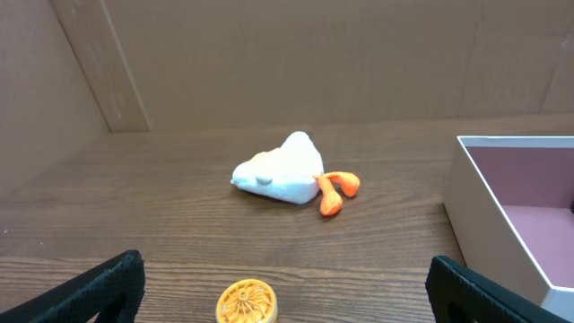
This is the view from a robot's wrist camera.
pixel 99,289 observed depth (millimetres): 72
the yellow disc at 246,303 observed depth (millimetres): 243
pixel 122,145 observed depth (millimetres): 620
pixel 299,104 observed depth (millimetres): 600
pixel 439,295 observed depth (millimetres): 89
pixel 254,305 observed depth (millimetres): 241
